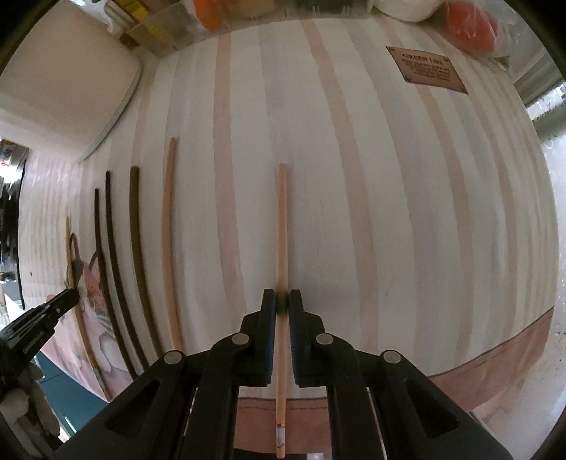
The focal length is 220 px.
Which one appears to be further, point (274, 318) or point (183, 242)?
point (183, 242)

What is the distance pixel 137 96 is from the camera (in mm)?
153

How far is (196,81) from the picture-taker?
0.471 feet

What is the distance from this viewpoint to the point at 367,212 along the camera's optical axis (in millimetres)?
127

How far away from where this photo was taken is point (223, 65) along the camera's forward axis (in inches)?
5.53

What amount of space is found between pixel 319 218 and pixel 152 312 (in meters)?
0.150

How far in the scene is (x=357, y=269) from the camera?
129 mm

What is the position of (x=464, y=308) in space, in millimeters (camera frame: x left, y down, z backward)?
(-136, 50, -116)

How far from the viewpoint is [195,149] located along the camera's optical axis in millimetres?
143

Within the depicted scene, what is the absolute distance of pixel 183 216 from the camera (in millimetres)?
145

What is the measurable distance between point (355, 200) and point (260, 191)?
0.196 ft

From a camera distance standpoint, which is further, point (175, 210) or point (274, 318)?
point (175, 210)

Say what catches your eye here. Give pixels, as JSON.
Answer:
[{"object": "brown label", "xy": [426, 69]}]

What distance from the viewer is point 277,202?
13.3 cm

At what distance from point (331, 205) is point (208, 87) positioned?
0.141m

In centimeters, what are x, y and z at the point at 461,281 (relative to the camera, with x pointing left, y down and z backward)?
(-12.8, 2.9, -11.6)

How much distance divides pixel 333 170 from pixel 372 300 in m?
0.086
